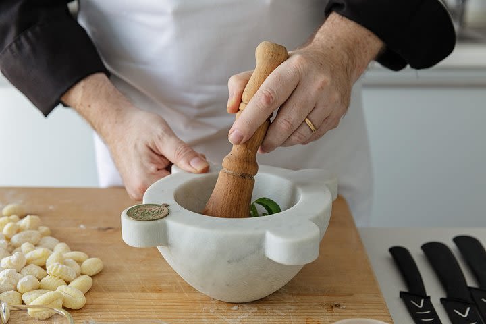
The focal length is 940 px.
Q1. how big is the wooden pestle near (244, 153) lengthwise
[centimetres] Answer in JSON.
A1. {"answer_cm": 21}

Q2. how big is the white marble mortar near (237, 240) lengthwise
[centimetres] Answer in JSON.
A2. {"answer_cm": 22}

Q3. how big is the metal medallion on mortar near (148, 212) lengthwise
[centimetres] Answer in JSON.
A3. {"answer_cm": 4}

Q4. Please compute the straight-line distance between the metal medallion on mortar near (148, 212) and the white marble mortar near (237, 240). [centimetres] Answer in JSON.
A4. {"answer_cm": 11}

